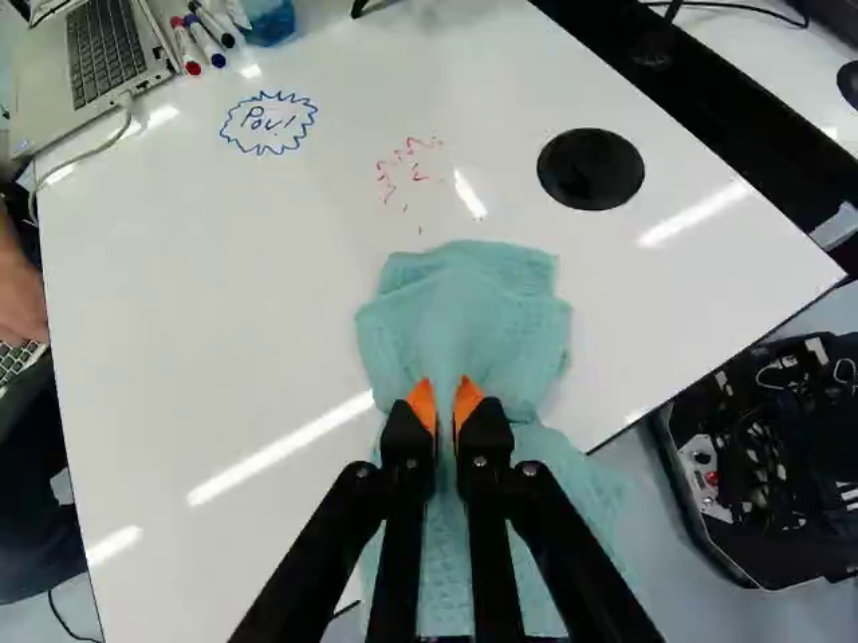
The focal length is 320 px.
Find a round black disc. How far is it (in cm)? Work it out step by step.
Location: (589, 168)
Opposite edges: (536, 169), (644, 169)
Size in pixels = 644 - 536 = 108 px
Actual size ≈ 9.1 cm
Distance from the camera = focal length · actual size / size in pixels = 320 · 9.1 / 108 = 27.0 cm
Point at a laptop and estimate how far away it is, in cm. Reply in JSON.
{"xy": [101, 54], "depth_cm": 39.5}
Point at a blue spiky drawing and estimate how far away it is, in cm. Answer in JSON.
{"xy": [268, 123], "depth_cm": 33.9}
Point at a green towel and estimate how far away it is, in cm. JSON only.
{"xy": [469, 302], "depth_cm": 21.7}
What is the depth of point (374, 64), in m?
0.35
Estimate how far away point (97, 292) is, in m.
0.29
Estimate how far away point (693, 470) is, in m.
0.76
